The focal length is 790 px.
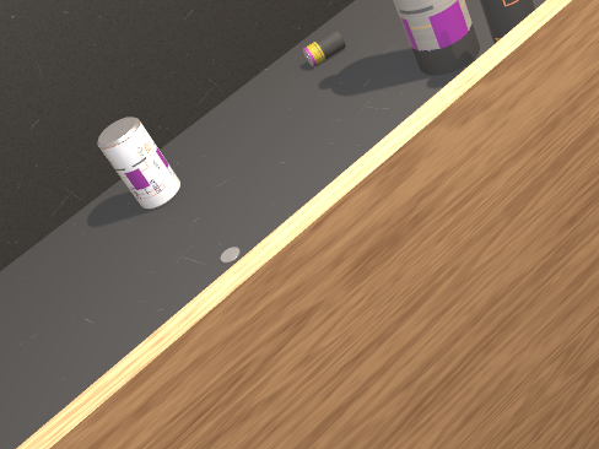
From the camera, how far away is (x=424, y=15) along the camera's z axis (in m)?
1.022

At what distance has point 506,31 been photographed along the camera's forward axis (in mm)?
965

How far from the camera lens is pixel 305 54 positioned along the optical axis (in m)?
1.259

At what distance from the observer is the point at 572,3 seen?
0.551 m

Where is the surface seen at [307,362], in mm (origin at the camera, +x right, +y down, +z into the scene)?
(5, 90, 521)

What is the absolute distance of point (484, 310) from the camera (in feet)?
1.988

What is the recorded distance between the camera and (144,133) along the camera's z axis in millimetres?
1088

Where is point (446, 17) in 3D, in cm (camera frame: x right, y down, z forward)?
(19.1, -27.0, 102.5)

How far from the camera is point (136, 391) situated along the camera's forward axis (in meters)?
0.455

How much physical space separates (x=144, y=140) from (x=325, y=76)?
1.008 feet

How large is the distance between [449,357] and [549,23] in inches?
10.00

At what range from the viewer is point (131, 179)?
43.35 inches
